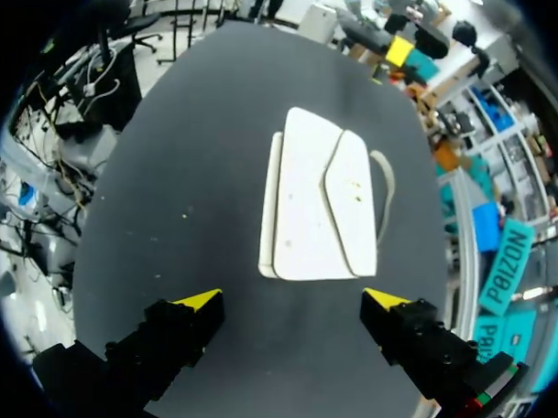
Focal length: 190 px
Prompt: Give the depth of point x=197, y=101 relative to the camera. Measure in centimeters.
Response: 25.3 centimeters.

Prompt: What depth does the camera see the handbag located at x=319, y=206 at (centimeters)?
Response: 19.0 centimeters or so.

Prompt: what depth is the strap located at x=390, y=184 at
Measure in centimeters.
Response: About 32.2 centimeters.

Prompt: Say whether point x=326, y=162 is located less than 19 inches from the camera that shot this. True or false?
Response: true

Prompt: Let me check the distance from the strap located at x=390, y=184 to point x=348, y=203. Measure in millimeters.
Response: About 183 millimeters.

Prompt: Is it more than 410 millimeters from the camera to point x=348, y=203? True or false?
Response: false

